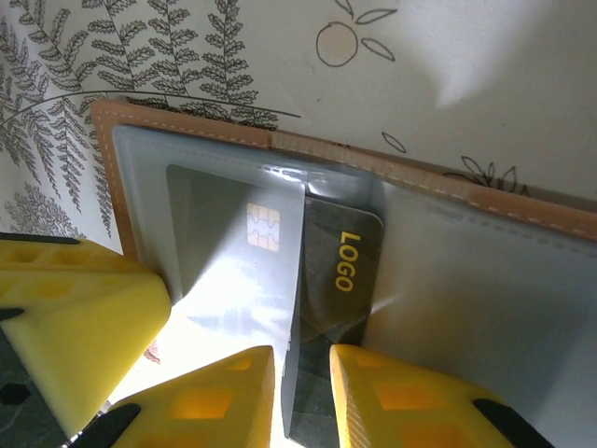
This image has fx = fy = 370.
<question>What's the distance to pixel column 403, row 232 from the camera position? Answer in a sentence.</question>
<answer>It's 73 mm away.</answer>
<question>What's the range from the camera to the chip at column 263, row 229? Tell me briefly.</question>
<answer>Depth: 90 mm.</answer>
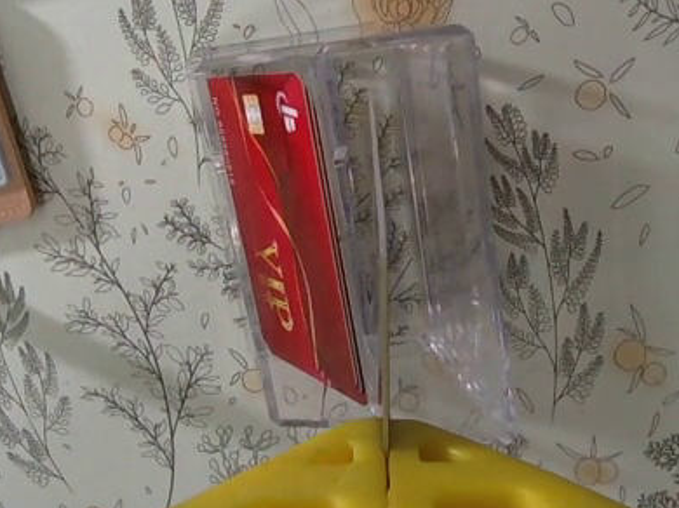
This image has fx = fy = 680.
<question>What's the distance to pixel column 47, row 376 from the camera position? Answer in a sentence.</question>
<answer>It's 256 mm away.</answer>
<question>What's the range from the camera to pixel column 270, row 150? Tell me briefly.</question>
<answer>Depth: 178 mm.</answer>
